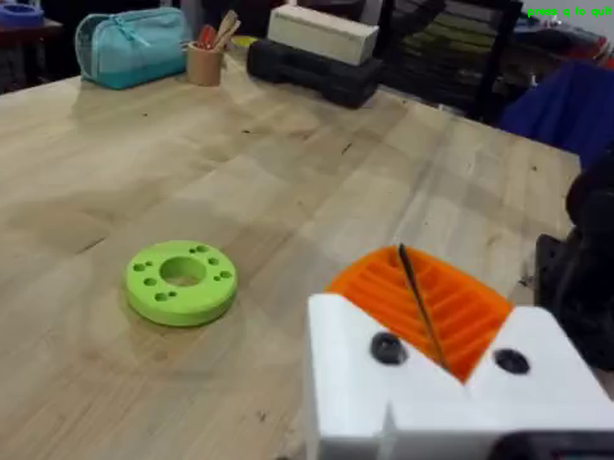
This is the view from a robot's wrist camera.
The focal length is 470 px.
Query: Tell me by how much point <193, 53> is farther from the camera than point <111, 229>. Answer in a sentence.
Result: The depth gap between point <111, 229> and the farther point <193, 53> is 0.332 metres.
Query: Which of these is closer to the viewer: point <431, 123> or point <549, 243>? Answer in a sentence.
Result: Comparing how far point <431, 123> and point <549, 243> are from the camera, the nearer is point <549, 243>.
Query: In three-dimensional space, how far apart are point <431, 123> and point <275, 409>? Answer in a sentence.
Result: The Euclidean distance from point <431, 123> to point <275, 409> measures 0.693 metres.
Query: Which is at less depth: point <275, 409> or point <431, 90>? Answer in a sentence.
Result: Between point <431, 90> and point <275, 409>, the nearer to the camera turns out to be point <275, 409>.
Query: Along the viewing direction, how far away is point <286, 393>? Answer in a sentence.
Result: Point <286, 393> is at a depth of 0.318 metres.
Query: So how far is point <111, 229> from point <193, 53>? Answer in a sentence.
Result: The distance of point <111, 229> from point <193, 53> is about 0.439 metres.
